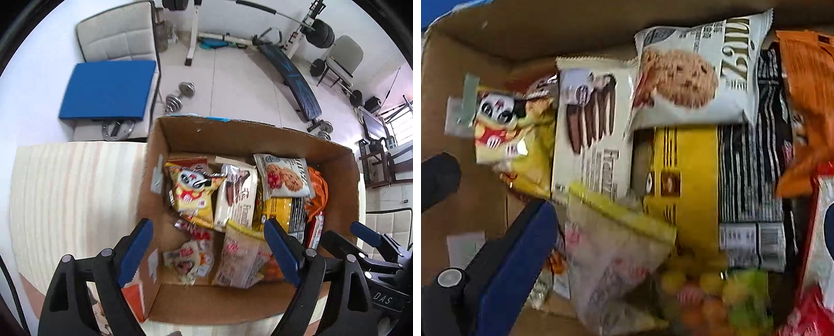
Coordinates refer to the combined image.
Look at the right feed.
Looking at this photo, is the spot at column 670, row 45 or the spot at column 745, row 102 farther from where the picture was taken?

The spot at column 670, row 45

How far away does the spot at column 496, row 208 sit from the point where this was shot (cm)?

30.9 centimeters

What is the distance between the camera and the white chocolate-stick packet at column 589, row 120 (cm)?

24.7 centimeters

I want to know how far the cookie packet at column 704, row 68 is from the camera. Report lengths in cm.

18.7 centimeters

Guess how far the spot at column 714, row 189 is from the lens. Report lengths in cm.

20.8 centimeters

